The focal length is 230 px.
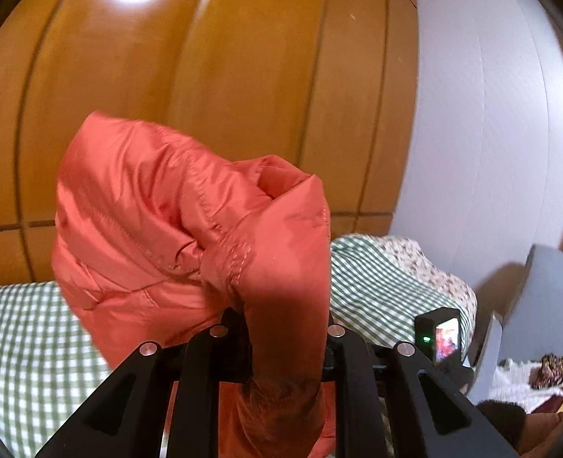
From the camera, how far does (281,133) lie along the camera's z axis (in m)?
0.588

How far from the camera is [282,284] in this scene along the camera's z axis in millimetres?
73

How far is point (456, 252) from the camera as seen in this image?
90.8 cm

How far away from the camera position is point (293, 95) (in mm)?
556

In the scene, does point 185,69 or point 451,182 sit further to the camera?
point 451,182

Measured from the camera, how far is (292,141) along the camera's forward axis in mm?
616

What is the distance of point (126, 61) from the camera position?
0.290m

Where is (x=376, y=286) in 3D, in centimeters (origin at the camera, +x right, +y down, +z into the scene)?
(30.1, 18.1, 66.8)

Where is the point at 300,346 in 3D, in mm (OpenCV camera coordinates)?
(7, 39, 70)

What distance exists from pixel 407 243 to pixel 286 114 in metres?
0.833

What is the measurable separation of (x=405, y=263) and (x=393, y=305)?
0.375 metres

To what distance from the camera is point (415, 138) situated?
3.202 ft

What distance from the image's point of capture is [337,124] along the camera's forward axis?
0.686 m

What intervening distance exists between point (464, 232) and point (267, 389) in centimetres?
121.7

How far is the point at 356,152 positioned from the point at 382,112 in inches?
9.38

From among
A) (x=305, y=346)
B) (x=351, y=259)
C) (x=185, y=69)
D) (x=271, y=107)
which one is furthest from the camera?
(x=351, y=259)

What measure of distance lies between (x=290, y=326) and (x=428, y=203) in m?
1.200

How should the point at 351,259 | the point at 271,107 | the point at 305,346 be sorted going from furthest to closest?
the point at 351,259, the point at 271,107, the point at 305,346

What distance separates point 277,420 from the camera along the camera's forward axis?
0.227 feet

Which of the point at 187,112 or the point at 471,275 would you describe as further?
the point at 471,275

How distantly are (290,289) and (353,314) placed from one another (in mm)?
541

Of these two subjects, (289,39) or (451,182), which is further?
(451,182)

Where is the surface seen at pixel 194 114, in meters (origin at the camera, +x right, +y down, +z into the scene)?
(-0.192, -0.255, 0.439)
